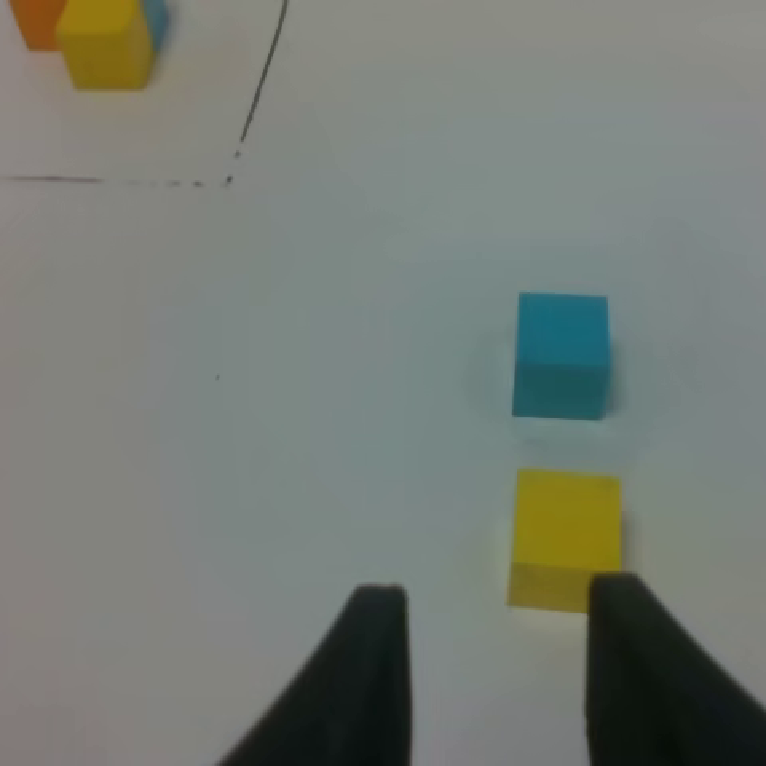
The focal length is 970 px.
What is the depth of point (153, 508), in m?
0.394
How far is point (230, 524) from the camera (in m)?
0.389
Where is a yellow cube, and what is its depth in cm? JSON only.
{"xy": [567, 535], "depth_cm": 35.5}
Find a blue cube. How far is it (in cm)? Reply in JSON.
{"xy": [564, 355], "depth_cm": 40.3}
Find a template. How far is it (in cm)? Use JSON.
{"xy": [93, 35], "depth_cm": 53.6}
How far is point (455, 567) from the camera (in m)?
0.378
